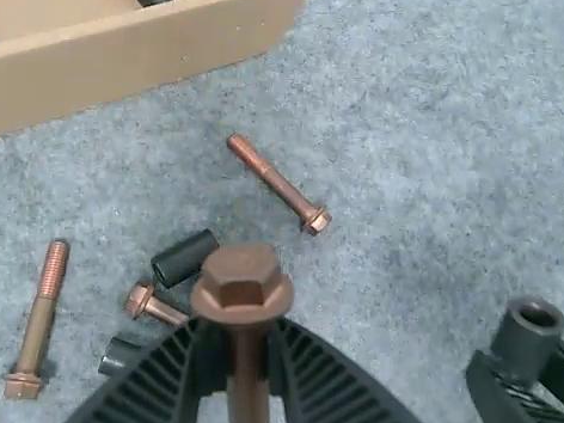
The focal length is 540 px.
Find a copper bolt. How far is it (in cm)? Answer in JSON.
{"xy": [316, 218], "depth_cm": 30.2}
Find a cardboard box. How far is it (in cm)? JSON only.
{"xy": [79, 47], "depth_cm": 24.1}
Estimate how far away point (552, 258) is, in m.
0.364
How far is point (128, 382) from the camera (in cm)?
10.2
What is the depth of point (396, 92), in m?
0.362
